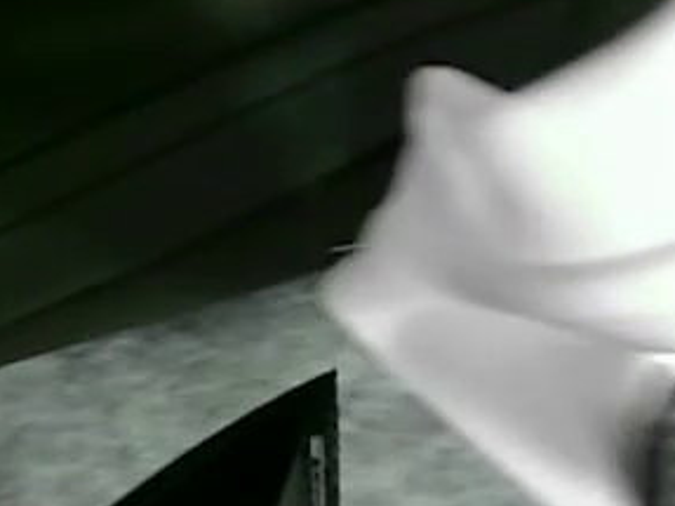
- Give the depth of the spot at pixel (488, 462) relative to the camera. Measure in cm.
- approximately 13.8 centimetres
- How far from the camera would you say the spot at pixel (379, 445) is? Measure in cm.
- approximately 13.6 centimetres
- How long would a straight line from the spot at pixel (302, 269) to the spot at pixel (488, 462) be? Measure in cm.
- approximately 3.5 centimetres
